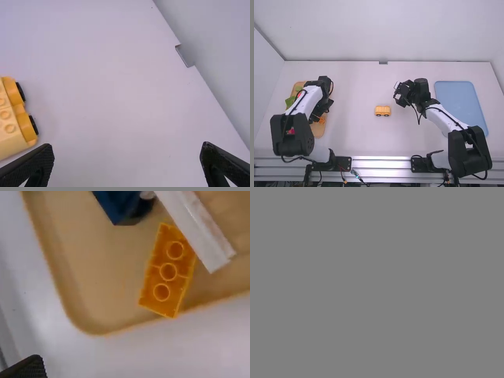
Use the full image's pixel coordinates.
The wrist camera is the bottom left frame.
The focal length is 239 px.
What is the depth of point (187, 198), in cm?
14.8
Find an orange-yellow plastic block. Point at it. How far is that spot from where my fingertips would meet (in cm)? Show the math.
Where the fingertips would meet: at (160, 367), depth ≈ 9.5 cm
Orange-yellow plastic block: at (168, 269), depth ≈ 17.4 cm
Ahead = object depth - fingertip depth = 17.4 - 9.5 = 7.9 cm
Right of the fingertips ≈ 0.7 cm
Down from the fingertips ≈ -4.3 cm
Straight-line distance = sqrt(ahead^2 + right^2 + down^2) = sqrt(7.9^2 + 0.7^2 + (-4.3)^2) = 9.0 cm
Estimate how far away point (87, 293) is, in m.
0.220
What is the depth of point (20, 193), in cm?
21.5
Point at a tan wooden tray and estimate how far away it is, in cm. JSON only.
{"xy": [74, 309], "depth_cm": 22.1}
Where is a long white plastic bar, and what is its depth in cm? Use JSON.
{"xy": [184, 207], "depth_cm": 14.5}
